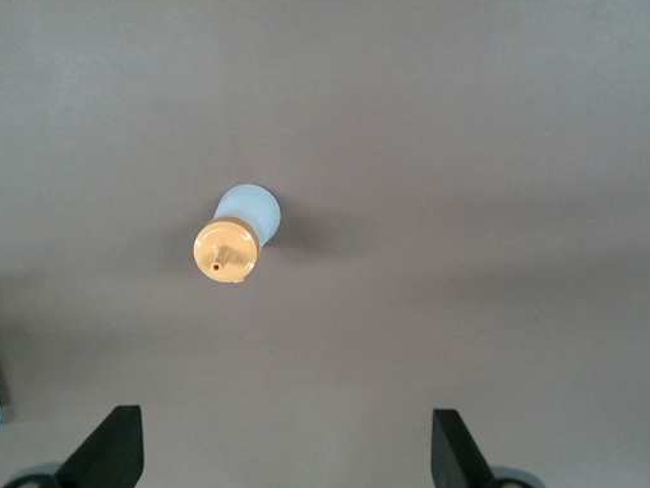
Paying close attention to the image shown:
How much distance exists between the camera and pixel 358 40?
51.2cm

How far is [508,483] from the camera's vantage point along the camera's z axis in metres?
0.109

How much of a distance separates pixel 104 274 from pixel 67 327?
0.088 meters

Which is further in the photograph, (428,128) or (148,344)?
(148,344)

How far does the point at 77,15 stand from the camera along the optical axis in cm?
51.0

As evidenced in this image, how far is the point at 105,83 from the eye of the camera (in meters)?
0.527

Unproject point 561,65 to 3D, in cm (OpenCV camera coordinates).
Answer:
(24.9, -18.8, 51.6)

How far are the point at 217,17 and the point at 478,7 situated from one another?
26.9 cm

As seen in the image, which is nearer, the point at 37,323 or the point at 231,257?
the point at 231,257

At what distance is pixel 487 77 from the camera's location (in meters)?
0.520

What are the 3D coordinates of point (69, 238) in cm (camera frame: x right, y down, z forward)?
(-29.8, -0.7, 57.2)

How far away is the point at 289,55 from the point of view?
51.7cm

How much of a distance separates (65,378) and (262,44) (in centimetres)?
47.4

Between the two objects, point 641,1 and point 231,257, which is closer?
point 231,257

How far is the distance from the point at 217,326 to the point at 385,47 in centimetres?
37.1

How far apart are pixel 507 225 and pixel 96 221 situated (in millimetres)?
471

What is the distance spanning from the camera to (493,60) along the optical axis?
0.515 m

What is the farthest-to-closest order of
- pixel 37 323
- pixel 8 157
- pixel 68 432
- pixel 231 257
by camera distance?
pixel 68 432 → pixel 37 323 → pixel 8 157 → pixel 231 257

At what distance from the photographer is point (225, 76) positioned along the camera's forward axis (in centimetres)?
52.3

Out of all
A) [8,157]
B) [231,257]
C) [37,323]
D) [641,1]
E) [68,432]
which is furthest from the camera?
[68,432]

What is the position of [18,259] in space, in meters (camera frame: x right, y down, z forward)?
(-0.363, 0.019, 0.580)

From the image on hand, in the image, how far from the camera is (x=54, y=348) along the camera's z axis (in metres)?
0.610

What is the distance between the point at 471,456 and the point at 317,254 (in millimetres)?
457
